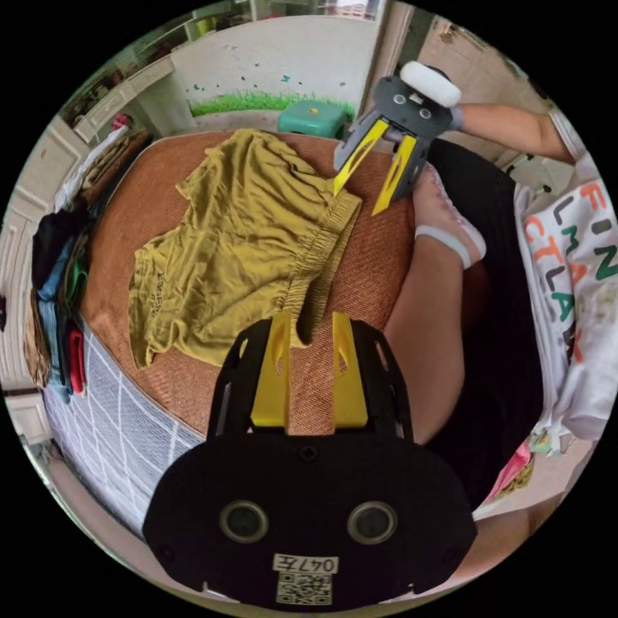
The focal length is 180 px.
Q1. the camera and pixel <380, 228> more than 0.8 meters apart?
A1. no

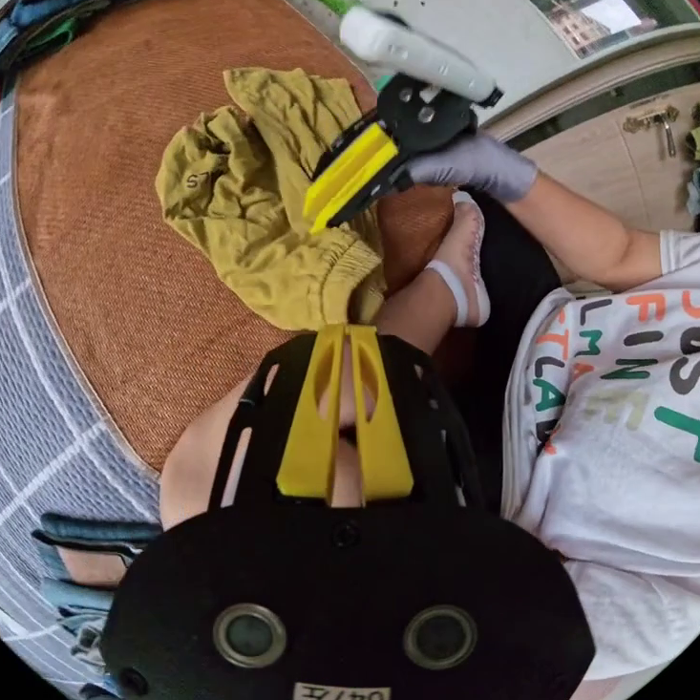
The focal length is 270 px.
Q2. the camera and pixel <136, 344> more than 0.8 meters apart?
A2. no

